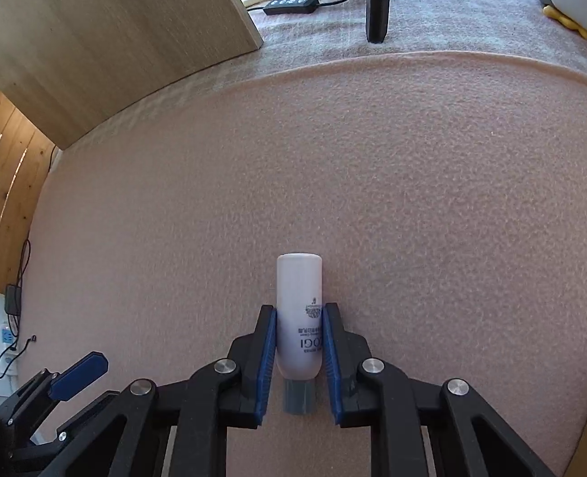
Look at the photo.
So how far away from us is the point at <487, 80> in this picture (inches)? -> It's about 4.8 in away.
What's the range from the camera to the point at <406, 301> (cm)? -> The camera is 11.4 cm from the point at <406, 301>.
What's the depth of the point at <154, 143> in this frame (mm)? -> 241 mm from the camera.
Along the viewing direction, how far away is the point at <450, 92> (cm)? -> Roughly 13.1 cm from the viewpoint.
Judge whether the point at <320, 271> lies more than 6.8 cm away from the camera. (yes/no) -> yes
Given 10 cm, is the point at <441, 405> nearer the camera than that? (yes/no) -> yes
